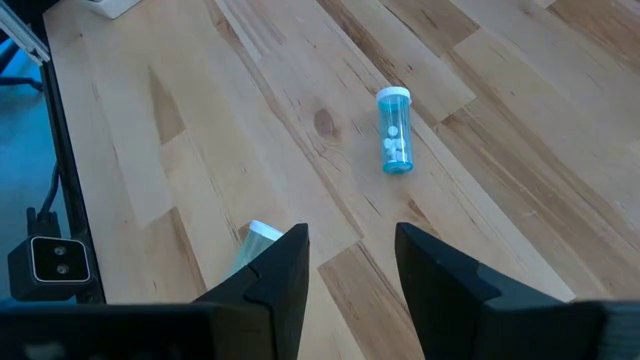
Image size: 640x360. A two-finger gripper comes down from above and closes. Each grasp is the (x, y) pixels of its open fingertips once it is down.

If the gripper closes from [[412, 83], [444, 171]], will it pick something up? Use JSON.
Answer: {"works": false, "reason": "slips"}

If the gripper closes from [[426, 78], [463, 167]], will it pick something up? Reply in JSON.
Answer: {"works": false, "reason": "misses"}

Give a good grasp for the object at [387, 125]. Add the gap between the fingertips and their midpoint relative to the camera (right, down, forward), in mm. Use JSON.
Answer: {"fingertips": [[393, 179], [414, 94]], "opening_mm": 73, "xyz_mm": [59, -34, 249]}

